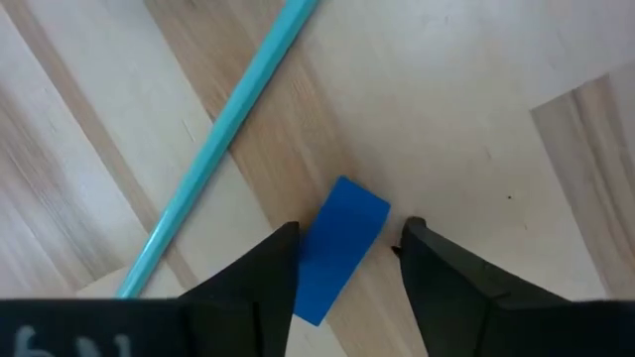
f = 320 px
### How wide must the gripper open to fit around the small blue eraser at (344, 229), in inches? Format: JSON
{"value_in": 0.7}

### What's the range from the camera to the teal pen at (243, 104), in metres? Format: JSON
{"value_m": 0.089}

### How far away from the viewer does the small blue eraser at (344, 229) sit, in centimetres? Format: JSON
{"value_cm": 9.4}

